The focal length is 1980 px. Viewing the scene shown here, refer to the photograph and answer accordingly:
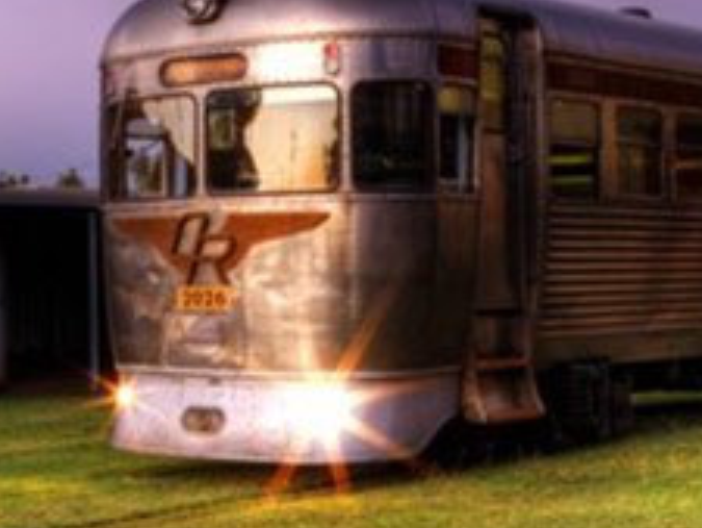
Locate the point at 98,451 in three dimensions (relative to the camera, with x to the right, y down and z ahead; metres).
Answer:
(-1.74, 1.29, 13.63)

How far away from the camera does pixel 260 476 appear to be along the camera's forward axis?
39.7 ft

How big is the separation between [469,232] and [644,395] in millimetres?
8150

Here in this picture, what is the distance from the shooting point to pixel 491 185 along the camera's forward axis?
39.0ft

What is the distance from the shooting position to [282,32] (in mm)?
11351

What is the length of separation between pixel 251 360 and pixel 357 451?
0.77 meters

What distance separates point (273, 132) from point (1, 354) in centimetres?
1123

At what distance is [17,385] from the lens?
22.0 m

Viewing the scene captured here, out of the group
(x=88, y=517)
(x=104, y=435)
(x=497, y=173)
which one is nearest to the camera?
(x=88, y=517)

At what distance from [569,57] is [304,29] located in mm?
2087

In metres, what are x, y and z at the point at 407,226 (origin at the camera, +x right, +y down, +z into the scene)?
(0.30, -0.21, 11.19)

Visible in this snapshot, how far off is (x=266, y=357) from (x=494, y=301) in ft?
5.14

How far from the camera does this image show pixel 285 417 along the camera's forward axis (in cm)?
1108

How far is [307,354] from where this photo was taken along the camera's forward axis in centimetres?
1107

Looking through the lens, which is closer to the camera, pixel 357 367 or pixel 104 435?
pixel 357 367

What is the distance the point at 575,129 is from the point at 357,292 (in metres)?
2.35

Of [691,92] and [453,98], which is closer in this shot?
[453,98]

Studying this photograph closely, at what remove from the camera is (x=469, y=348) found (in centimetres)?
1180

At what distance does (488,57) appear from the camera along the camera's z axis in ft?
39.4

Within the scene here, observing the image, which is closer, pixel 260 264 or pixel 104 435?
pixel 260 264

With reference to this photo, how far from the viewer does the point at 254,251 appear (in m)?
11.2

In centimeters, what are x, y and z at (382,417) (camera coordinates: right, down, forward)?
(16, 84, 1117)

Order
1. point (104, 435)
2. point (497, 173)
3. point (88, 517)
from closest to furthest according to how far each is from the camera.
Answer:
1. point (88, 517)
2. point (497, 173)
3. point (104, 435)
